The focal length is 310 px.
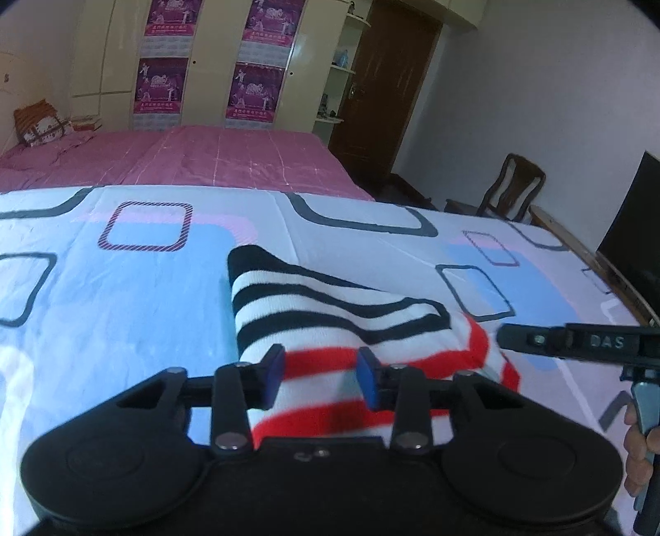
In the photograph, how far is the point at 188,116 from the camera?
1.909 meters

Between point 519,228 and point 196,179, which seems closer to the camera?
point 519,228

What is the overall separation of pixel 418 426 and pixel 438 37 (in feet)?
11.993

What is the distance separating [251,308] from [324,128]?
2.793 metres

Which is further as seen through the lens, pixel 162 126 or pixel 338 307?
pixel 162 126

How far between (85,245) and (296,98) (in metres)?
2.315

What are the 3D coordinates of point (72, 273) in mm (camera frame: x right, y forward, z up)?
(-244, 225, 6)

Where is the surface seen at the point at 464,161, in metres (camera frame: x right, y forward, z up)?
(1.268, 2.391, 1.056)

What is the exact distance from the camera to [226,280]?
27.6 centimetres

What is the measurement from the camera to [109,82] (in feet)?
4.852

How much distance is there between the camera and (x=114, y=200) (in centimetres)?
33.8

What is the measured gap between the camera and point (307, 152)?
1.467 metres

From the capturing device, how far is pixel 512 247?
564mm

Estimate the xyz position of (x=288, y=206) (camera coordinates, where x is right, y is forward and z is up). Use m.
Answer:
(-0.049, 0.430, 0.106)

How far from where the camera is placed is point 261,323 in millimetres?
185

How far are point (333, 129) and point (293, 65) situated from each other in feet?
3.037

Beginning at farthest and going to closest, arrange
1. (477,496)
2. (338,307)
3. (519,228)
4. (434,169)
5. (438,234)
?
1. (434,169)
2. (519,228)
3. (438,234)
4. (338,307)
5. (477,496)

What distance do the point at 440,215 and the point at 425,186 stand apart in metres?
2.607

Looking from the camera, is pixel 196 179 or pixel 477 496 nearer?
pixel 477 496

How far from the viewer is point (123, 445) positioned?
0.049m

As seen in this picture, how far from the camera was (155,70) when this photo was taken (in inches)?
62.16

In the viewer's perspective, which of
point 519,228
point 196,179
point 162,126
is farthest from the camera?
point 162,126

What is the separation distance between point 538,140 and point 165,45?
2767 millimetres
